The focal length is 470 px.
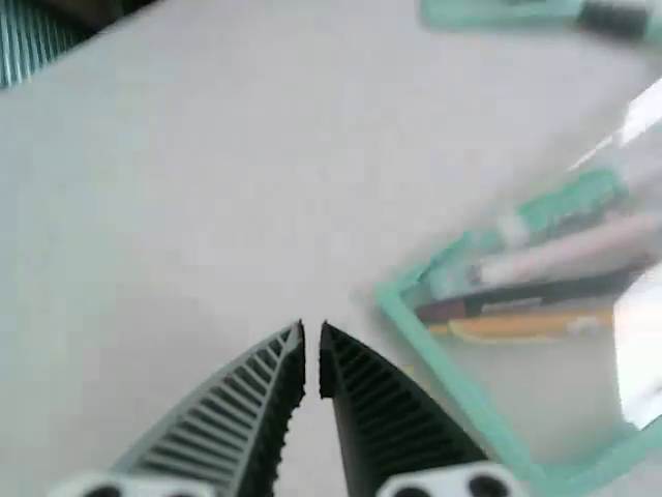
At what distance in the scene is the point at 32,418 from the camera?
0.313 metres

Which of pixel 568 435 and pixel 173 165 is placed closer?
pixel 568 435

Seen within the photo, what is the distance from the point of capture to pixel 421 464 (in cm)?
8.6

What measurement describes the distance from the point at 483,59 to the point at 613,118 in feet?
0.269

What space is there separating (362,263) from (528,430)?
11.9 centimetres

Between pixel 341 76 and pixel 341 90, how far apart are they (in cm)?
1.2

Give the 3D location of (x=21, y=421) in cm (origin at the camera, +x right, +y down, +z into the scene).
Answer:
(-21.0, 11.7, 31.5)

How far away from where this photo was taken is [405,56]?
303mm

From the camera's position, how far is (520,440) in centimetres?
22.8

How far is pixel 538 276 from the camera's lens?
0.804ft

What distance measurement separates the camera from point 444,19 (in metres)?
0.304

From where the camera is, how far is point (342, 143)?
0.296 m

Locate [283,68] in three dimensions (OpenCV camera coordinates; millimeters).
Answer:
(-34, -127, 330)

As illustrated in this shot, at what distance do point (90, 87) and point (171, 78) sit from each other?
0.080 m

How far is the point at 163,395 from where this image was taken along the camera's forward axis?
11.30 inches

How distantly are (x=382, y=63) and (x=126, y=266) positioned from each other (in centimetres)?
22.0

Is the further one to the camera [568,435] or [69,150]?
[69,150]

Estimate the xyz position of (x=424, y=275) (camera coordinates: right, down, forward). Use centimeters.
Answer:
(5.2, 1.5, 26.2)

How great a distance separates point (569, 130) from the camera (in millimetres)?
256

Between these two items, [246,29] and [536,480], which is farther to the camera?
[246,29]

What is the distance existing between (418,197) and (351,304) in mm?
73
